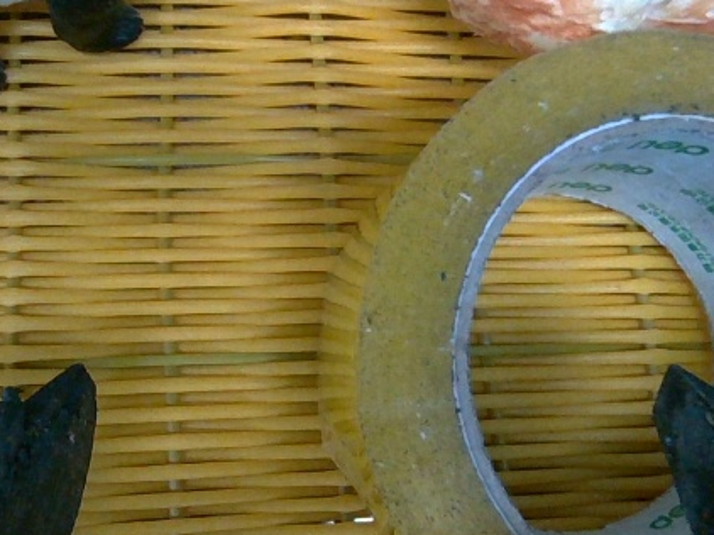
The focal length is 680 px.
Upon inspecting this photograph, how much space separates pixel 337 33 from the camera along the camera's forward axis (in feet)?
0.526

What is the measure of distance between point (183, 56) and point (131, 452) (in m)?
0.090

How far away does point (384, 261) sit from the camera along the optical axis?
0.102 metres

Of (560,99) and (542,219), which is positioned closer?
(560,99)

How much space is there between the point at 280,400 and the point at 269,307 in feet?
0.068

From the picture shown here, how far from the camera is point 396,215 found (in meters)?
0.103

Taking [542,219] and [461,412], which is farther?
[542,219]

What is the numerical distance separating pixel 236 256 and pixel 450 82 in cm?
6.8

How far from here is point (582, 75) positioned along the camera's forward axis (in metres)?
0.113

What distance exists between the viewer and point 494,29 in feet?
0.455

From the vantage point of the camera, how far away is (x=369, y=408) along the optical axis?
0.098 meters

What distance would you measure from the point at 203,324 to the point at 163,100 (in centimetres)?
5.2

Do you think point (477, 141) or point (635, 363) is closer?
point (477, 141)

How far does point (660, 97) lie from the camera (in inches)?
4.51

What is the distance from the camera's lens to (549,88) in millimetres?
111

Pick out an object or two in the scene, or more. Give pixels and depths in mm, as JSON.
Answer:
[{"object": "tape", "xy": [418, 342], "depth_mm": 101}]

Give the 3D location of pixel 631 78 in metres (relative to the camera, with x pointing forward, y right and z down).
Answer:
(0.114, 0.045, -0.031)

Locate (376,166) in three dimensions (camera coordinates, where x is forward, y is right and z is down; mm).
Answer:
(158, 4, -23)
